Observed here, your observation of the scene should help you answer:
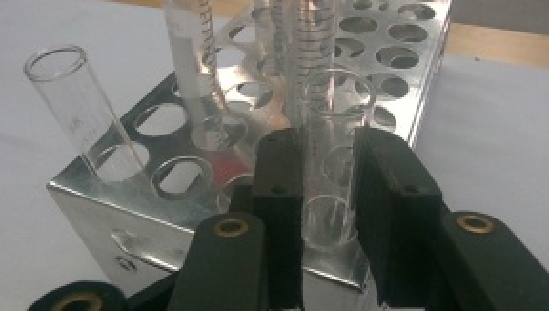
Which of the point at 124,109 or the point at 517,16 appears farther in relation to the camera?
the point at 517,16

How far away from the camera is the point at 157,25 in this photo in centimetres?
37.7

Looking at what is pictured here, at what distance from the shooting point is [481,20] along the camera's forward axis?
1.982 meters

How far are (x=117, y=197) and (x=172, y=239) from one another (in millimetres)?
22

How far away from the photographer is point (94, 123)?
0.391ft

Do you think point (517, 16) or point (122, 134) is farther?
point (517, 16)

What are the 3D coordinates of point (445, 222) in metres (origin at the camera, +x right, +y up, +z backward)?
(0.031, -0.012, -0.073)

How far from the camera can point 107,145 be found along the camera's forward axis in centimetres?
12.6

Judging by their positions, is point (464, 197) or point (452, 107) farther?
point (452, 107)

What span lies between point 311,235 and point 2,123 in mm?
266

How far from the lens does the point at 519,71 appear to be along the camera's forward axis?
297 mm

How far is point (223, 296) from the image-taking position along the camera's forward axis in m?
0.058

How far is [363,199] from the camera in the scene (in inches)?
3.64

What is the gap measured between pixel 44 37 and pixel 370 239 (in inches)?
14.75

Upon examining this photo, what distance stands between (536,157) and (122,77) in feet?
0.931

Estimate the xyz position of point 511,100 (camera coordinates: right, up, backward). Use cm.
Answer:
(16.1, 3.8, -27.2)

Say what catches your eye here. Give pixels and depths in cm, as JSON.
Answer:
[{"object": "metal rack", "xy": [182, 182], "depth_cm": 13.1}]

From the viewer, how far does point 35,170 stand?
245 millimetres
